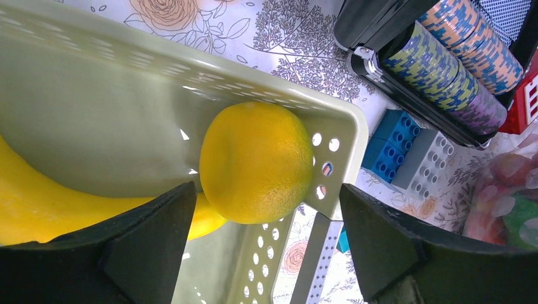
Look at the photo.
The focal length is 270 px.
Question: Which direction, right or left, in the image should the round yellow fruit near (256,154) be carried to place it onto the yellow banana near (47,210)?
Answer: left

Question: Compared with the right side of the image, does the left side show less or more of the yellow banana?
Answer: more

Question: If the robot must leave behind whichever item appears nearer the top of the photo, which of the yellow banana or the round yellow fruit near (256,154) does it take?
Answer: the yellow banana

